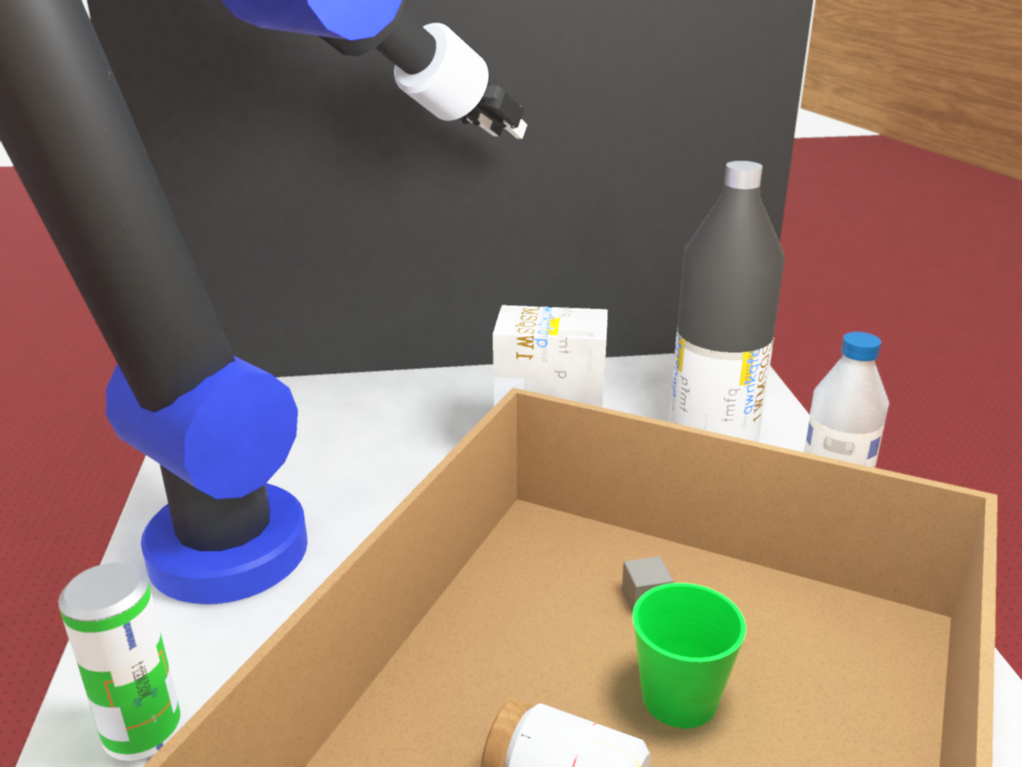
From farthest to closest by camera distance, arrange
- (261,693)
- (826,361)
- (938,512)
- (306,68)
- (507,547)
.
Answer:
(826,361) → (306,68) → (507,547) → (938,512) → (261,693)

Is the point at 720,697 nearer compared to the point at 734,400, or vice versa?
the point at 720,697

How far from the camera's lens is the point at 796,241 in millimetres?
3561

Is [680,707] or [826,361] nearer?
[680,707]

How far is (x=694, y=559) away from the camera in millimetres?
806

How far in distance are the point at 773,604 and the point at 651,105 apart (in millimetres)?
554

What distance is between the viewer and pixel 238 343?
108.8cm

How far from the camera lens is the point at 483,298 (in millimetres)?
1098

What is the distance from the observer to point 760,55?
1002 millimetres

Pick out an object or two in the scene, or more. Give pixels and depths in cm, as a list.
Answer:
- can (121, 660): 58.2 cm
- block (643, 578): 73.7 cm

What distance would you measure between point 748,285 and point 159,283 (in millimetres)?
472

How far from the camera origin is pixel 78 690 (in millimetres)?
683

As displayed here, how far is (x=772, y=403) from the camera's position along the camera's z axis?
3.452 ft

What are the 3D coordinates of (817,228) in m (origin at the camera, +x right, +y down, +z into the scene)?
(1.225, -0.619, 3.691)

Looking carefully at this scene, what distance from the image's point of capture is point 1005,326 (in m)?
2.871

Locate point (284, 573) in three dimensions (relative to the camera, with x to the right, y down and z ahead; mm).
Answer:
(-192, 162, 784)

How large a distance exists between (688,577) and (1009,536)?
1.487 m

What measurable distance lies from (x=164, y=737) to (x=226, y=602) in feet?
0.488
